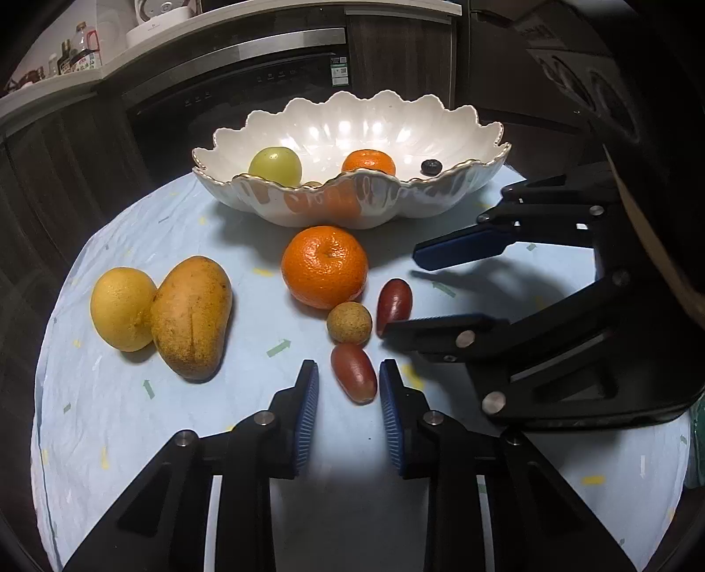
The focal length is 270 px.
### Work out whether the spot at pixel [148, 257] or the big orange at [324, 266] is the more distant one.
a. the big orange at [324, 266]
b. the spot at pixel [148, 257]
b

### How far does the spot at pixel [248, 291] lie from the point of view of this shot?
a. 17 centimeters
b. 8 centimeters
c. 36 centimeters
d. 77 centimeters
a

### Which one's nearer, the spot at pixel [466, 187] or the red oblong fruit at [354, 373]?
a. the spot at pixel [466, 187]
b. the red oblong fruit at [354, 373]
b

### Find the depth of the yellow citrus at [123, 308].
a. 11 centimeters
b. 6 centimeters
a

